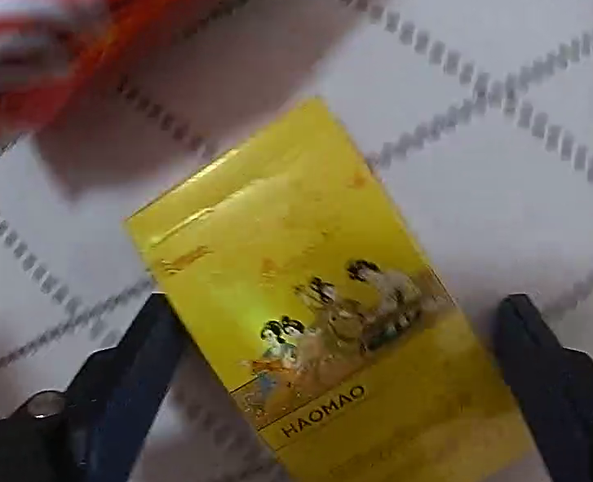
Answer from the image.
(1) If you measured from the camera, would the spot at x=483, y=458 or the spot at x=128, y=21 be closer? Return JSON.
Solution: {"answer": "spot at x=128, y=21"}
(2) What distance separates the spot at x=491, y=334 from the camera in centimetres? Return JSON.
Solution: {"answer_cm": 11.5}
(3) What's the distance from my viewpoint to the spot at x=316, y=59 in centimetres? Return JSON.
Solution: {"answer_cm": 12.0}
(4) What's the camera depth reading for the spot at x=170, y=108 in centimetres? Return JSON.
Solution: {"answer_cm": 12.4}
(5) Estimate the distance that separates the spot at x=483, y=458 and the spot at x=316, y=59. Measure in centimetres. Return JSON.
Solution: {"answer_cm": 10.8}
